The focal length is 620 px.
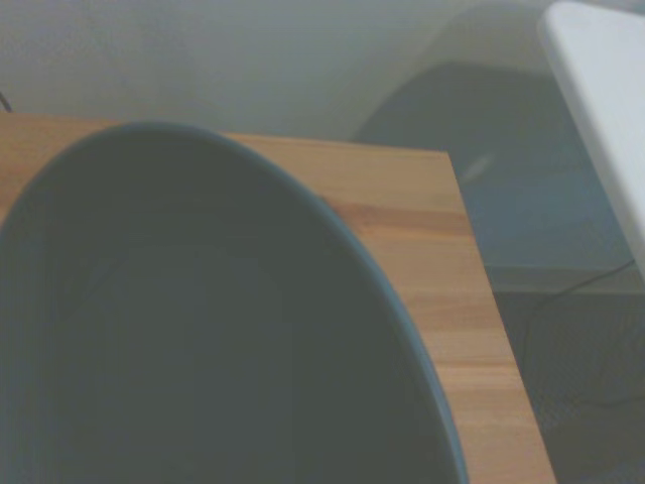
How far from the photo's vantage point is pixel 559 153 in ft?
3.131

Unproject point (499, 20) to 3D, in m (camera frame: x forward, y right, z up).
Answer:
(0.703, 0.201, 0.253)

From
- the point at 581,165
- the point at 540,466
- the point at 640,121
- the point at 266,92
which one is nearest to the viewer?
the point at 540,466

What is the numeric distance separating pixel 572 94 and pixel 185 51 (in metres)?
0.405

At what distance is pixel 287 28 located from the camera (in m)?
0.677

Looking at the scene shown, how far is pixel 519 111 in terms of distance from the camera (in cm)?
85.2

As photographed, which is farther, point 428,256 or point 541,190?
point 541,190

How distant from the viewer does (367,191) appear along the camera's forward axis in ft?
1.501

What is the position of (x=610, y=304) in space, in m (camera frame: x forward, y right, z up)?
(1.485, 0.687, -0.140)

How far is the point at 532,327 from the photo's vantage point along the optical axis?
139.2 centimetres

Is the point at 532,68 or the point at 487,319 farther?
the point at 532,68

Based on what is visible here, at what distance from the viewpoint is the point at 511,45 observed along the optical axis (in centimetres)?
74.0

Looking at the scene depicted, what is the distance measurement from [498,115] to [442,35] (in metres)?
0.186

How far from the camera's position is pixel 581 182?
1036 millimetres

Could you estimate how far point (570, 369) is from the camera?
135.6 cm

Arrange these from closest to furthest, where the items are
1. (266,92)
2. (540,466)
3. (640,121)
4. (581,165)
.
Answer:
(540,466)
(640,121)
(266,92)
(581,165)

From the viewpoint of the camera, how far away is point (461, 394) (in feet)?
1.293

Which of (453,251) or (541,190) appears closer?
(453,251)

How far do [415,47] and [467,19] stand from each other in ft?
0.210

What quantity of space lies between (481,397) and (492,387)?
1.2cm

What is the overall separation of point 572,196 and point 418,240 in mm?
727

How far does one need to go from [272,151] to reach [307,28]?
0.940ft

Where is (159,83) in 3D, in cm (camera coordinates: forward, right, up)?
(72.7, -18.7, 18.9)
